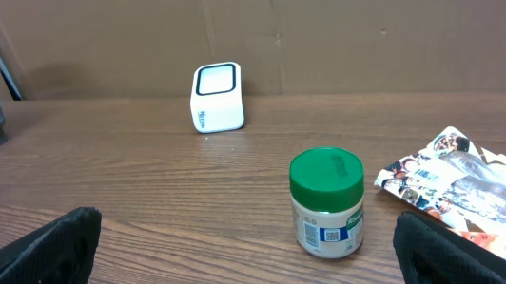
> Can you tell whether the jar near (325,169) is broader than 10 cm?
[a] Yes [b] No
b
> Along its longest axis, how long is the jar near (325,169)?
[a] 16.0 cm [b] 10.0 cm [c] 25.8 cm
b
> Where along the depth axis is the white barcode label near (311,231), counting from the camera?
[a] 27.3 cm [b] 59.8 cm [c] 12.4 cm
a
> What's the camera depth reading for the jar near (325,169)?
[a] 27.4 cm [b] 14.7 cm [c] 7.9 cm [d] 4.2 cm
a
